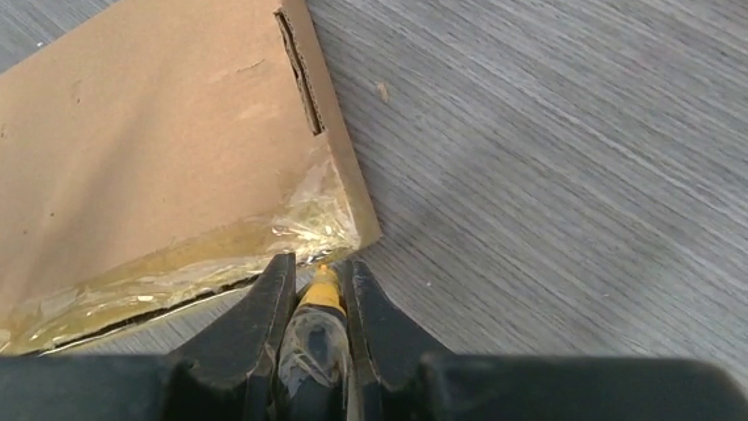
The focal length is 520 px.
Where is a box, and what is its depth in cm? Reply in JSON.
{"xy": [130, 173], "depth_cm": 21.0}
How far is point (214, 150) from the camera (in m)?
0.196
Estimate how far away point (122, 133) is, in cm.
21.2
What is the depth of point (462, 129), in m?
0.197
